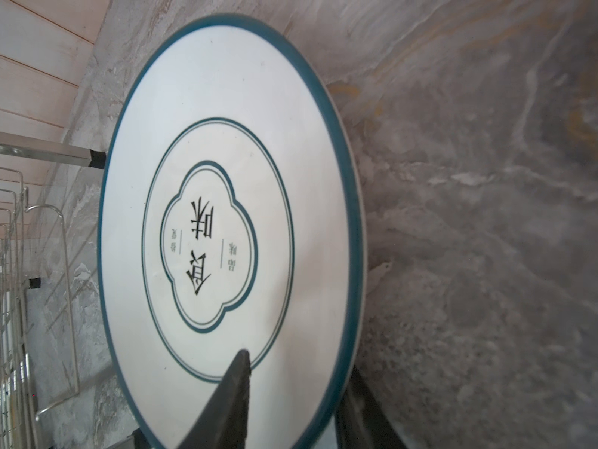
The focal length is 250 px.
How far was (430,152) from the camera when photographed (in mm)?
82

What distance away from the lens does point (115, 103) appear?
227mm

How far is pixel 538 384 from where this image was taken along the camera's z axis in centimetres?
6.8

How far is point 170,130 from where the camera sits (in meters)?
0.14

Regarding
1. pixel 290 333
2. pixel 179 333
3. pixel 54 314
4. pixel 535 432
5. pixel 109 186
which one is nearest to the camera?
pixel 535 432

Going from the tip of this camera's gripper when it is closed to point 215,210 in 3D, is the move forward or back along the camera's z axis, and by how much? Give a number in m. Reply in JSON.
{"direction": "forward", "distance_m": 0.034}

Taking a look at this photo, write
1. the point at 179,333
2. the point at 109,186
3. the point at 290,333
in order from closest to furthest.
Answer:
the point at 290,333 → the point at 179,333 → the point at 109,186

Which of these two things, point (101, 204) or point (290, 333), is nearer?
point (290, 333)

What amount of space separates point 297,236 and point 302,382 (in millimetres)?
48

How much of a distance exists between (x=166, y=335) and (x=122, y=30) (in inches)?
9.96

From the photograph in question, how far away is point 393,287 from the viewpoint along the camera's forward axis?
8.8 centimetres

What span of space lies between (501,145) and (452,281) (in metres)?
0.04

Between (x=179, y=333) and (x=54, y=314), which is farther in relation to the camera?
(x=54, y=314)

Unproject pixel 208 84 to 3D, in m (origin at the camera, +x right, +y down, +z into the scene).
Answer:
(-0.044, -0.063, 0.118)

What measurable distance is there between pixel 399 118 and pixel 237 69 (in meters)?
0.07

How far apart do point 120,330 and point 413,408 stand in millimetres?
173

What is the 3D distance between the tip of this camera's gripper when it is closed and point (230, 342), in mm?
41

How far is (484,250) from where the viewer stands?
0.07 meters

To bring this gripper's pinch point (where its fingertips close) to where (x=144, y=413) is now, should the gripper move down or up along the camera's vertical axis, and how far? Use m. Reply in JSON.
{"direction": "down", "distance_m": 0.051}

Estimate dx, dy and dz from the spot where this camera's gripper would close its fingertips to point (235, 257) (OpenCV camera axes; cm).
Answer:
(-2.7, -3.4, 2.7)

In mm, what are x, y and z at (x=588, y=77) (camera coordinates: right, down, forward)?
(71, -34, 64)

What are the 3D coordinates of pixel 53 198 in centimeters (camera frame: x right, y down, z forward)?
(-35.9, -3.6, 35.1)

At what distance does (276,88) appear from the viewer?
93mm

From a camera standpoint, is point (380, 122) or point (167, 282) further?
point (167, 282)

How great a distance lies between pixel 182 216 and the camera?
143 millimetres

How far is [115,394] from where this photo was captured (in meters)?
0.22

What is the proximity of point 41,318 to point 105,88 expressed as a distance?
0.37 m
